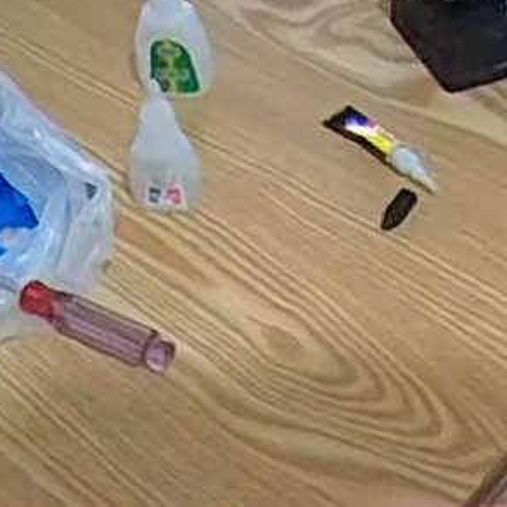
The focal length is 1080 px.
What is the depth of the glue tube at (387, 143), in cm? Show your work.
Endpoints: (329, 117), (438, 188)
Physical span ~ 6.6 cm
Apparent span = sqrt((438 - 329)**2 + (188 - 117)**2) = 130 px
Distance = focal length * physical span / apparent span = 1080 * 6.6 / 130 = 54.8 cm
